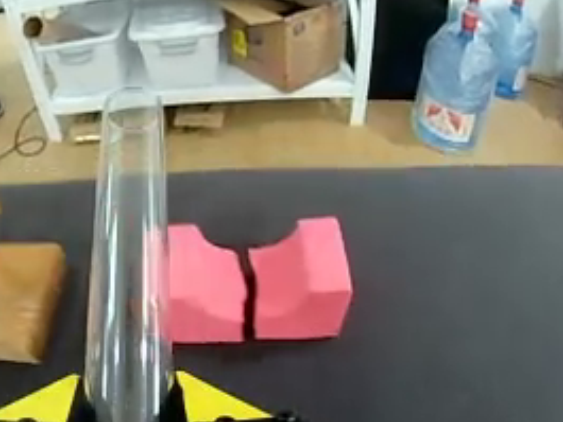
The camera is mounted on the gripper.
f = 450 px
Determine whether the point at (224, 138) is positioned at a distance of less than 2.3 metres from the camera.
1: Yes
2: No
1
Can you tell me whether the point at (317, 37) or the point at (502, 215) is closer to the camera?
1: the point at (317, 37)
2: the point at (502, 215)
2
Depth of the point at (69, 287) from the viewer?
1: 0.22 metres
2: 0.14 metres
1
How far is the point at (69, 287) to the point at (317, 37)?
1: 1.37 metres
2: 0.88 metres
1
How far off is the point at (109, 51) from the point at (347, 295)?
1: 1.40 metres
2: 2.04 metres
3: 0.97 metres
4: 2.96 metres
1
How far away does the point at (347, 295) sit from the point where this was shot?
1: 0.19 metres
2: 0.44 metres
3: 0.12 metres
4: 0.29 metres
1
distance camera the point at (109, 51)
1: 2.42 metres
2: 1.34 metres
2
